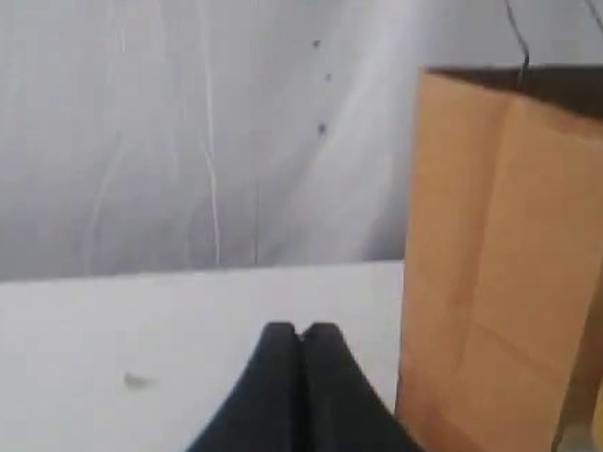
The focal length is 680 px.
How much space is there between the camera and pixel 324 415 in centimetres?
8.7

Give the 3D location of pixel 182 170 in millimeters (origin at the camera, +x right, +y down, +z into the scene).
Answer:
(-135, -62, 771)

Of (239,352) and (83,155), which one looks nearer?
(239,352)

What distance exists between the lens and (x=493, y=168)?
1.096 feet

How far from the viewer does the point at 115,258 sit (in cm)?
78.9

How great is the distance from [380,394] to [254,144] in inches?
13.64

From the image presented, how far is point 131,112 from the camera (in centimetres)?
73.9

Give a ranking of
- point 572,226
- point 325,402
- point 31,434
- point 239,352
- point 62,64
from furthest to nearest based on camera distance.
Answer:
point 62,64 > point 239,352 > point 31,434 > point 572,226 > point 325,402

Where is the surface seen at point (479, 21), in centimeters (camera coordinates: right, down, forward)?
(20.2, -23.2, 77.3)

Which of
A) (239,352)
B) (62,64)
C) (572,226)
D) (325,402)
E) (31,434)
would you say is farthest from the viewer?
(62,64)

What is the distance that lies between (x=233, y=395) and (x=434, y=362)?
33.9 cm

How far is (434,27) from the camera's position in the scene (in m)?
0.767

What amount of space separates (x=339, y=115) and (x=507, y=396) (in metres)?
0.484

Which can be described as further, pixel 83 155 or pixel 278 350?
pixel 83 155

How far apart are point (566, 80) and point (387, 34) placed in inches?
14.43

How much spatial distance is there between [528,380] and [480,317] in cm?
4.0

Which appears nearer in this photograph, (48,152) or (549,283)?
(549,283)

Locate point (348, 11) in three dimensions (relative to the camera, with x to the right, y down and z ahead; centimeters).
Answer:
(5.1, -23.6, 74.6)

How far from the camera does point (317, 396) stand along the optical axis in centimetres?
9.1

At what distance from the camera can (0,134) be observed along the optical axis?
72.2cm

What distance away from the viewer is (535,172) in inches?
12.23

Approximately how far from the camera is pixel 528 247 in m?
0.322
